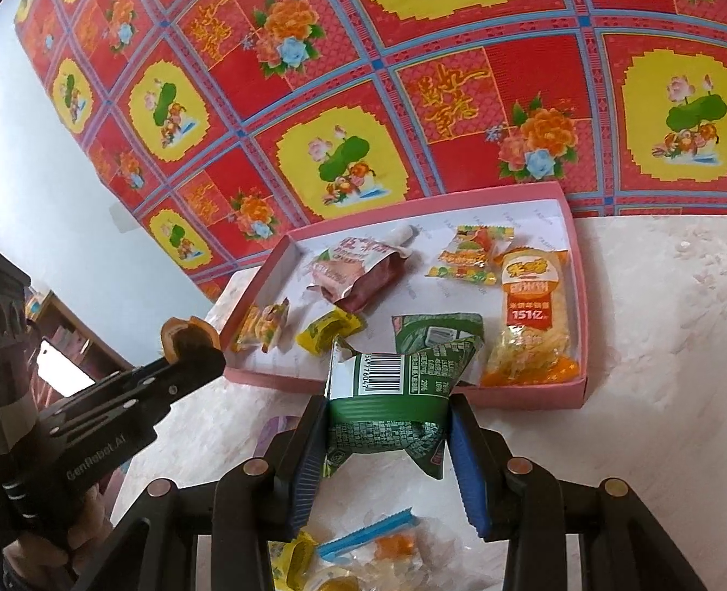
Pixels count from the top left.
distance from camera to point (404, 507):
0.146 metres
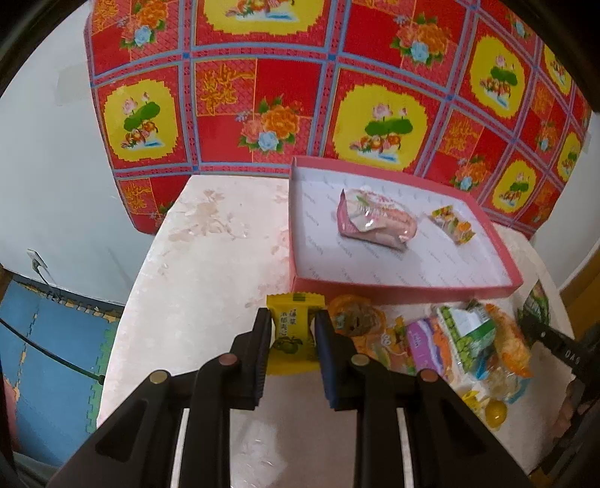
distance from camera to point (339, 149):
0.250 metres
